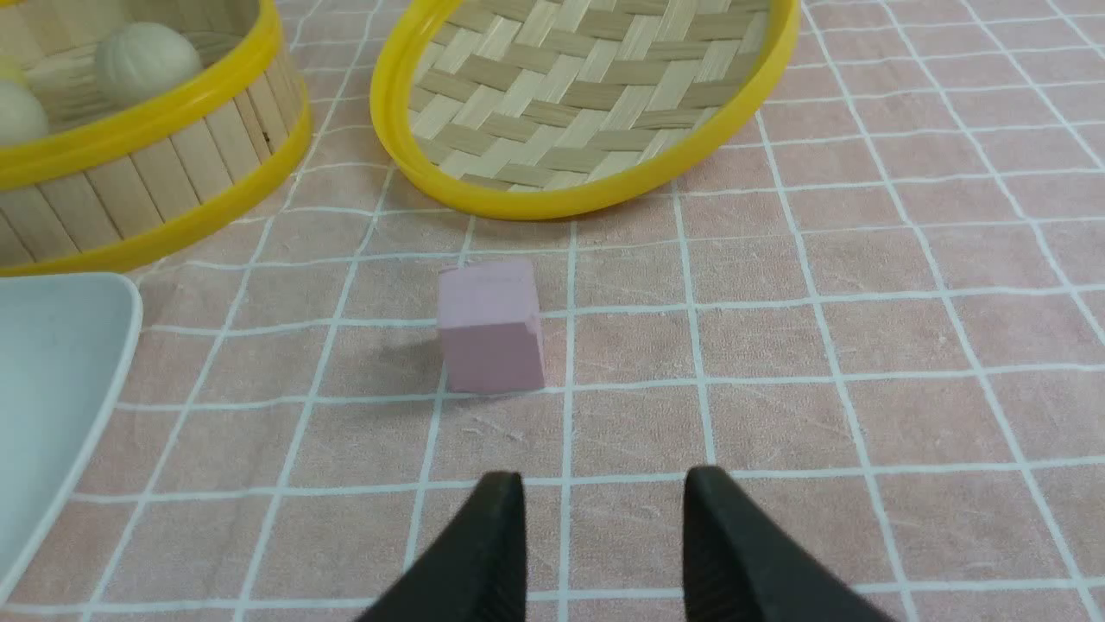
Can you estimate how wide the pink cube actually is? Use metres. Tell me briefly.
Somewhere near 0.035 m.
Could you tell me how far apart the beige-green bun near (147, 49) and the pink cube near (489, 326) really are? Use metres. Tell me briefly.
Estimated: 0.262 m.
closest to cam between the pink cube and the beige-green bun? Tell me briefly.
The nearer one is the pink cube.
